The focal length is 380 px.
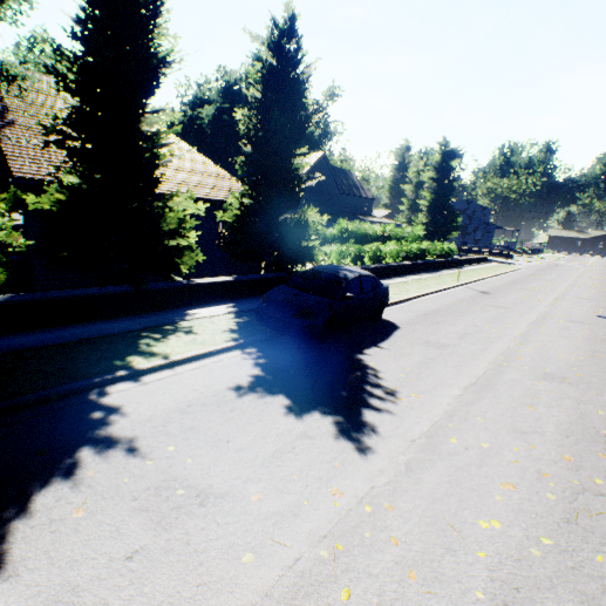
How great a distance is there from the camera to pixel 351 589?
3.28m

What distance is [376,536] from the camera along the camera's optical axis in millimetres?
3848

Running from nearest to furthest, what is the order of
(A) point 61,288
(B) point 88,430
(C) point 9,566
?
(C) point 9,566 → (B) point 88,430 → (A) point 61,288

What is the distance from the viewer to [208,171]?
56.1 ft

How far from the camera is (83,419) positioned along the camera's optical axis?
206 inches

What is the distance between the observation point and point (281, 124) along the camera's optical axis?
550 inches

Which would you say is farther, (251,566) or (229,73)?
(229,73)

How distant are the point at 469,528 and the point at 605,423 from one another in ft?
14.4

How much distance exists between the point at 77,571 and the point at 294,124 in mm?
14289

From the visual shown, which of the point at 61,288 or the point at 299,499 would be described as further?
the point at 61,288

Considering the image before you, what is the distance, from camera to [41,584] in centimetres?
300

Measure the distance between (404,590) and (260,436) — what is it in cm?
249

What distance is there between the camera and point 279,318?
9.08 m

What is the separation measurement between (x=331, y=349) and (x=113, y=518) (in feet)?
19.7

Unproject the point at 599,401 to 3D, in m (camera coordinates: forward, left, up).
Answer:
(7.67, -5.80, -1.90)

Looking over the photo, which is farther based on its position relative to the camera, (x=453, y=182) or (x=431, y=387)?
(x=453, y=182)

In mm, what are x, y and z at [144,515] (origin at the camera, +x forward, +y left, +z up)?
(3763, 1577, -2087)

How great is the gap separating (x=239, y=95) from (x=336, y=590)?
67577 millimetres

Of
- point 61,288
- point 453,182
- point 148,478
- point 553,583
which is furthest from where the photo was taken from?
point 453,182

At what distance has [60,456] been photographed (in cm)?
445

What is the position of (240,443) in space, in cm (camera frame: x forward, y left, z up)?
(506, 84, -186)

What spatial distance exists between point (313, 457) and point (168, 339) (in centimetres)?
477

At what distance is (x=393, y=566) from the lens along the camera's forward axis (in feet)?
11.6
